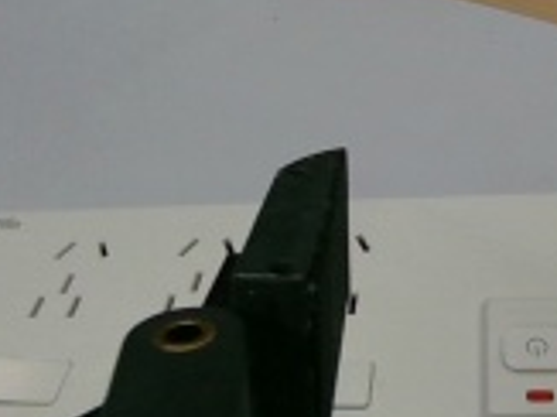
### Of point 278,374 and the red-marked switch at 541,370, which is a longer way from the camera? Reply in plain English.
The red-marked switch at 541,370 is further away.

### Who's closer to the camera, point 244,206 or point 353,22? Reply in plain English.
point 244,206

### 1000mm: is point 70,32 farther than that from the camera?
no

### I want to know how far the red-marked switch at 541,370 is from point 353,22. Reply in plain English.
It comes to 236mm.

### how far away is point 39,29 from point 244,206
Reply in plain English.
The distance is about 246mm.

